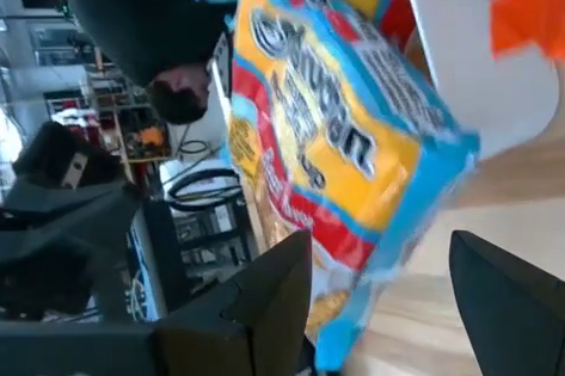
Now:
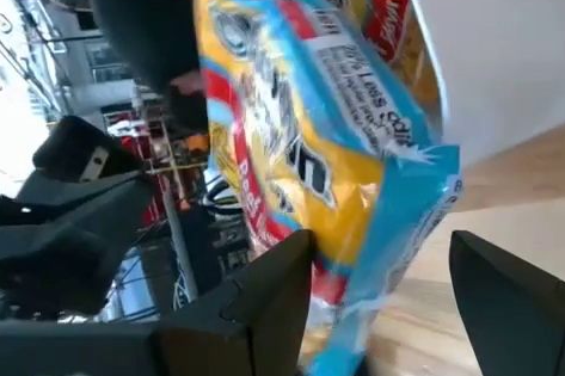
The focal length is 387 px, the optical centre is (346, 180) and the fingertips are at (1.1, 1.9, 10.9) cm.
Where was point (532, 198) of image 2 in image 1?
[499, 201]
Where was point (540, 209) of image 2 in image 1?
[507, 210]
